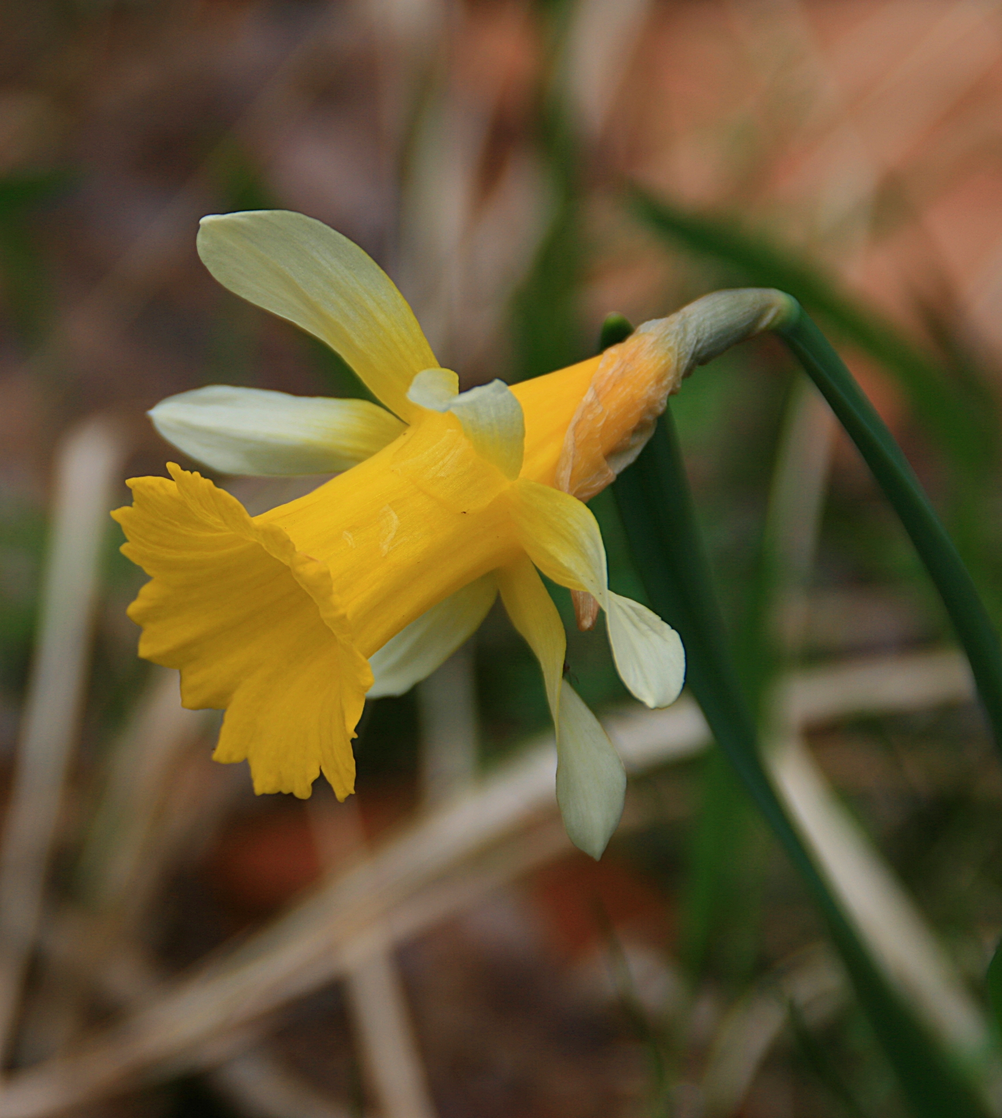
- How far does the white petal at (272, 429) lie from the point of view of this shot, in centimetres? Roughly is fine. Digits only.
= 15
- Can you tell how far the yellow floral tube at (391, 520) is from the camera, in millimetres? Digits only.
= 136
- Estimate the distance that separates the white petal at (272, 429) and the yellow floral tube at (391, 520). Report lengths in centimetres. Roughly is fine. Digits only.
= 2
